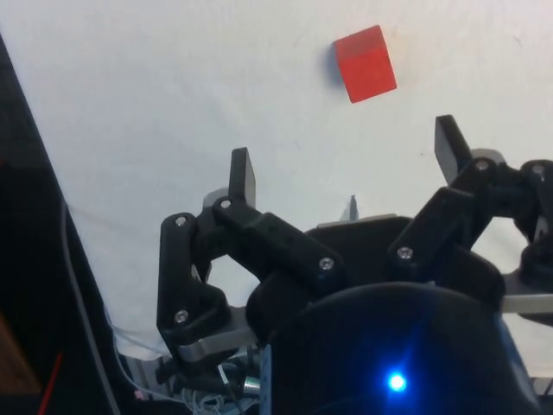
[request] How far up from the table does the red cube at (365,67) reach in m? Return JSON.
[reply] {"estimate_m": 0.054}
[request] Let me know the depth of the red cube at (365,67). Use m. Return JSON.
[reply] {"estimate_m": 0.515}
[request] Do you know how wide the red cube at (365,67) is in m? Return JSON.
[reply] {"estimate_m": 0.047}
